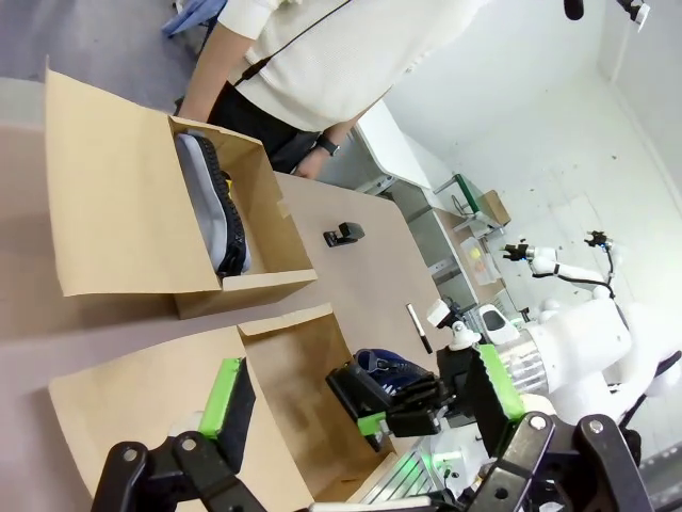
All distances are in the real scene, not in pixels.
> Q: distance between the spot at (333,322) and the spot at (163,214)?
distance from the spot at (333,322) to the spot at (163,214) is roughly 28.0 centimetres
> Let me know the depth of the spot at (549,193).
In camera coordinates, the spot at (549,193) has a depth of 304.5 centimetres.
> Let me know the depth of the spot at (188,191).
In camera coordinates, the spot at (188,191) has a depth of 41.0 centimetres.
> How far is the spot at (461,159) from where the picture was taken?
The estimated depth of the spot at (461,159) from the camera is 346.7 centimetres.
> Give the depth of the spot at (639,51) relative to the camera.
The distance from the camera to the spot at (639,51) comes out to 201.5 centimetres.
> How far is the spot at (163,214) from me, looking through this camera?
Measured from the camera, the spot at (163,214) is 35.5 centimetres away.
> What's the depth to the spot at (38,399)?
The estimated depth of the spot at (38,399) from the camera is 25.6 centimetres.
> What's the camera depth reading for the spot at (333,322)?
In camera coordinates, the spot at (333,322) has a depth of 53.9 centimetres.
